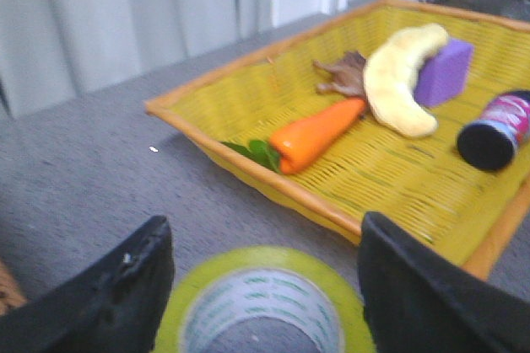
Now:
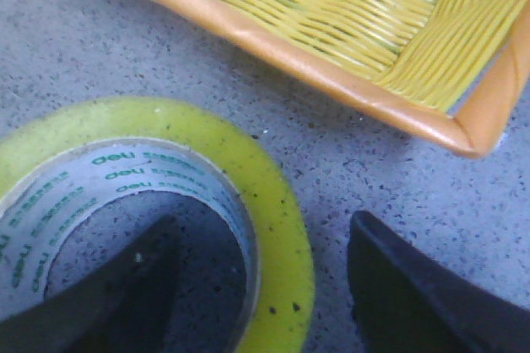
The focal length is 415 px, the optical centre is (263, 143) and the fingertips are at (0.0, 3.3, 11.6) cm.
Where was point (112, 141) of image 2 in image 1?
[259, 267]
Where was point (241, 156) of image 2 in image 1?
[332, 282]
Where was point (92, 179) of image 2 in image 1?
[239, 295]
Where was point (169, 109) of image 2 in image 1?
[290, 254]
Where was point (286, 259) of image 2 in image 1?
[359, 342]
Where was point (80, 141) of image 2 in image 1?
[242, 266]
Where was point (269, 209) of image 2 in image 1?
[348, 312]
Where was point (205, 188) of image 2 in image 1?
[305, 309]
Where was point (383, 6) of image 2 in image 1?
[422, 214]
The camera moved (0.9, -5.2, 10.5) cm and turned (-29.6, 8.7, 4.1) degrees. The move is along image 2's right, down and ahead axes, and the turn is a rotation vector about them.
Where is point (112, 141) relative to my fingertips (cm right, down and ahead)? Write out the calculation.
In image 1: (259, 267)
Lens distortion: small
With the camera's turn undone = (259, 267) rotated by (29.6, -8.7, -4.1) degrees = (196, 50)
Shift in y = 50 - 141 = -91 px
Pixels from centre = 50 - 143 = -93 px
Depth = (focal length * move down - pixels from centre * move ahead) / shift = (415 * (-5.2) - (-93) * 10.5) / (-91) = (-2158 - (-976.5)) / (-91) = -1181.5 / (-91) = 13.0 cm
Right of the camera = (x - centre x) * depth / focal length = (112 - 263) * 13.0 / 415 = -4.7 cm
Down from the camera = (y - centre y) * depth / focal length = (141 - 143) * 13.0 / 415 = -0.1 cm
Offset = (right, down, depth) - fingertips = (-4.7, -0.1, 13.0) - (0.0, 3.3, 11.6) = (-4.7, -3.4, 1.4) cm
Between the fingers? no
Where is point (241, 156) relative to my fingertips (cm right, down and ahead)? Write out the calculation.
In image 1: (332, 282)
Lens distortion: small
With the camera's turn undone = (332, 282) rotated by (29.6, -8.7, -4.1) degrees = (268, 58)
Shift in y = 58 - 156 = -98 px
Pixels from centre = 58 - 143 = -85 px
Depth = (focal length * move down - pixels from centre * move ahead) / shift = (415 * (-5.2) - (-85) * 10.5) / (-98) = (-2158 - (-892.5)) / (-98) = -1265.5 / (-98) = 12.9 cm
Right of the camera = (x - centre x) * depth / focal length = (241 - 263) * 12.9 / 415 = -0.7 cm
Down from the camera = (y - centre y) * depth / focal length = (156 - 143) * 12.9 / 415 = 0.4 cm
Offset = (right, down, depth) - fingertips = (-0.7, 0.4, 12.9) - (0.0, 3.3, 11.6) = (-0.7, -2.9, 1.3) cm
Between the fingers? no
